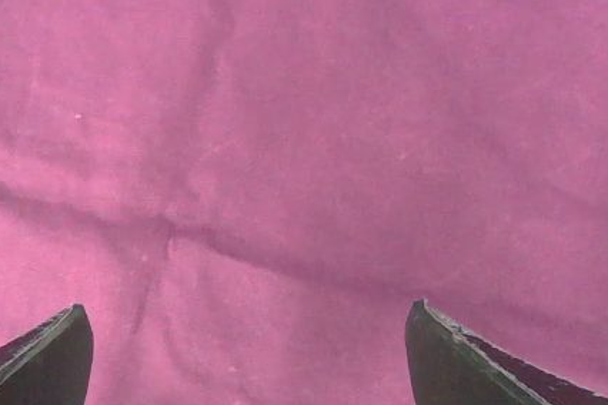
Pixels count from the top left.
approach-axis distance from the gripper tips to the purple cloth at pixel [237, 124] ... 4.4 inches
the purple cloth at pixel [237, 124] sideways correction ... Left 0.2 inches
